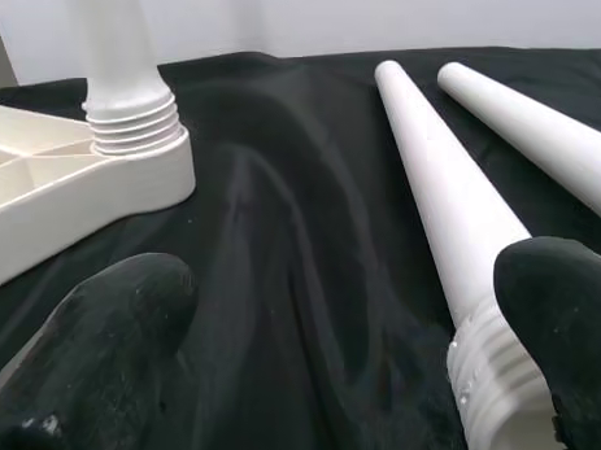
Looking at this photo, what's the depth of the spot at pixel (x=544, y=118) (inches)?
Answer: 10.1 inches.
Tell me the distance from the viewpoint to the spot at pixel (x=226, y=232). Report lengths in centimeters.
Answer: It's roughly 24.2 centimeters from the lens.
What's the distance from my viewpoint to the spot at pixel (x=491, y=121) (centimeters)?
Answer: 30.0 centimeters, roughly.
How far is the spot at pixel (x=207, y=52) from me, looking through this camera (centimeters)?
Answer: I'd estimate 60.2 centimeters.
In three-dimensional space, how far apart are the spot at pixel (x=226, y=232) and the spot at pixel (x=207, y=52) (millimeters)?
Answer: I'd say 419 millimeters.
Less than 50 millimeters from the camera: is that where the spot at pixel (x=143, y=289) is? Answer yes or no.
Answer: no
